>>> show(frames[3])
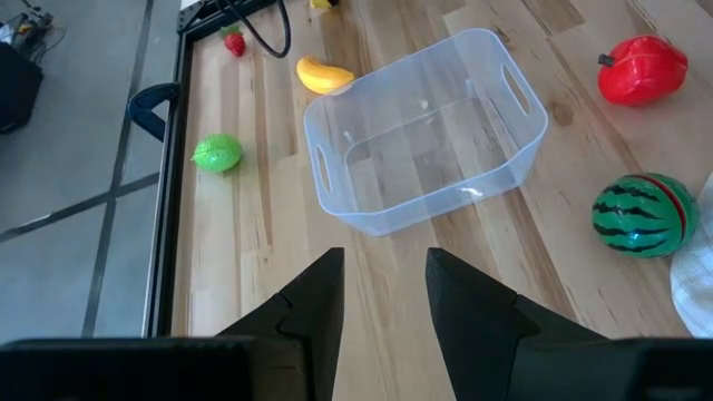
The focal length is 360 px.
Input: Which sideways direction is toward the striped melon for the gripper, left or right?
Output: right
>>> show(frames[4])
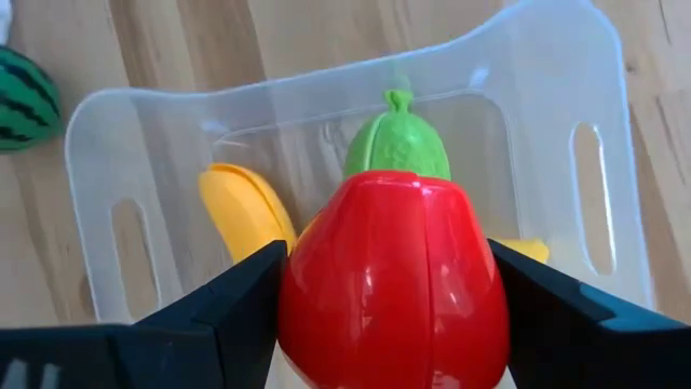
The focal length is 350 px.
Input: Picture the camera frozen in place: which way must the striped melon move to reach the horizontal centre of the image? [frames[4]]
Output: right
